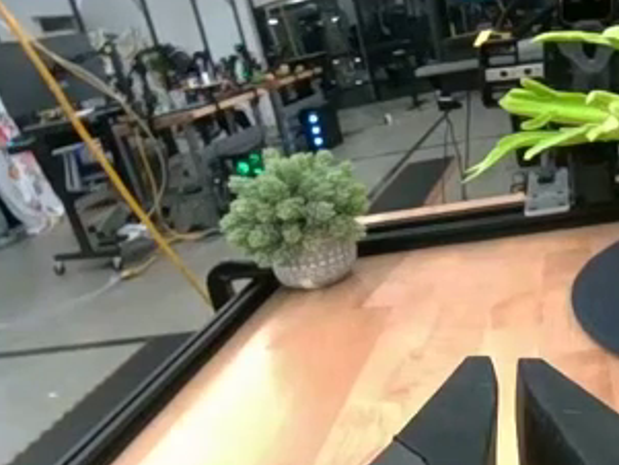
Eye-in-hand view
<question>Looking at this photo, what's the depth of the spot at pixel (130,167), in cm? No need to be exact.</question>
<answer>513</answer>
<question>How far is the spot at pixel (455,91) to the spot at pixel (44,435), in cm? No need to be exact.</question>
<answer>194</answer>
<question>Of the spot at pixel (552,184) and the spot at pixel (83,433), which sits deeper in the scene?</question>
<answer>spot at pixel (83,433)</answer>
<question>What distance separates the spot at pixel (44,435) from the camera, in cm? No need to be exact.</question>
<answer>255</answer>
